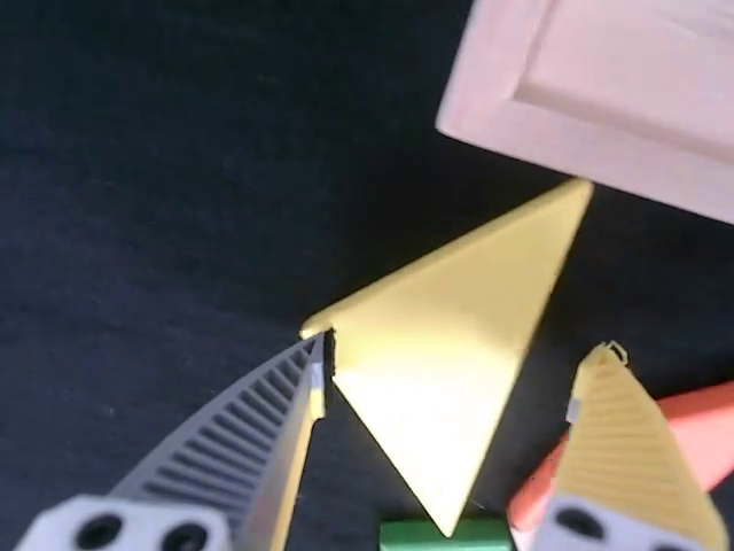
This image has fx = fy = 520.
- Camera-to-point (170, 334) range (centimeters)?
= 11.8
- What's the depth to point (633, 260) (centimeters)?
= 10.8
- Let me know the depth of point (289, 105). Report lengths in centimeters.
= 9.8
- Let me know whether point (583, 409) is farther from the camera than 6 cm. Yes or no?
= yes
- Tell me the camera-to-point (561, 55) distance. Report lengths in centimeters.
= 8.8
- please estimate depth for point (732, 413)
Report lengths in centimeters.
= 11.3
